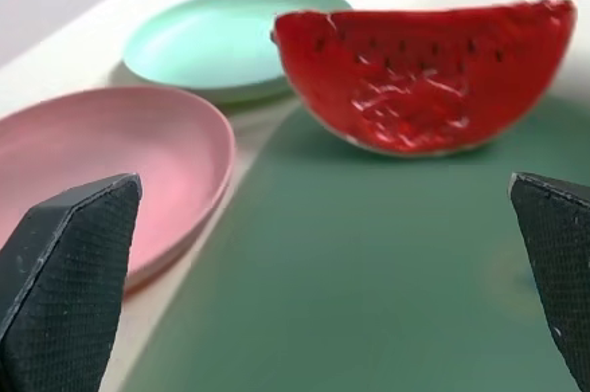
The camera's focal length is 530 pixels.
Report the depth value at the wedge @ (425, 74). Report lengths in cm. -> 28.7 cm
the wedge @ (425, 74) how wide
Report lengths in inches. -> 3.1 in
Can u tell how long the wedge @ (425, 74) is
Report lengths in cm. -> 13.7 cm
